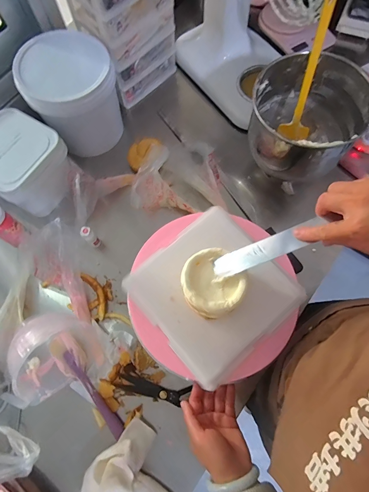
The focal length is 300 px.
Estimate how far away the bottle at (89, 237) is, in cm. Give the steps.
Opposite edges: (81, 227), (99, 247)
Physical span ≈ 5.9 cm
Span in pixels = √((99 - 81)² + (247 - 227)²) = 27 px
Depth = focal length × physical span / span in pixels = 300 × 5.9 / 27 = 65.6 cm
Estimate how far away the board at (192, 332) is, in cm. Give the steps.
Opposite edges: (150, 353), (287, 258)
Physical span ≈ 27.8 cm
Span in pixels = √((287 - 150)² + (353 - 258)²) = 167 px
Depth = focal length × physical span / span in pixels = 300 × 27.8 / 167 = 49.9 cm
